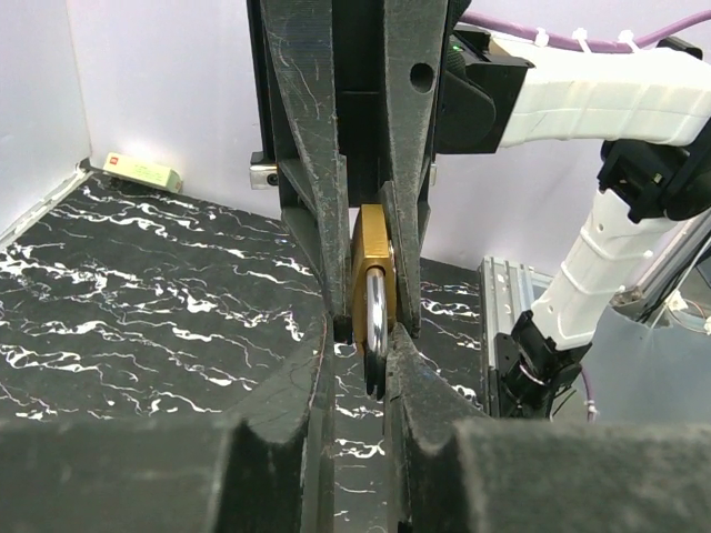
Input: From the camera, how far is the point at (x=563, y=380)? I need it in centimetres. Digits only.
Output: 59.2
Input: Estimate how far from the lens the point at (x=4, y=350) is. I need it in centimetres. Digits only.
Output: 57.1
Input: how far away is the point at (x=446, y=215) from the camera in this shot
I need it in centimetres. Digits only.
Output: 84.2
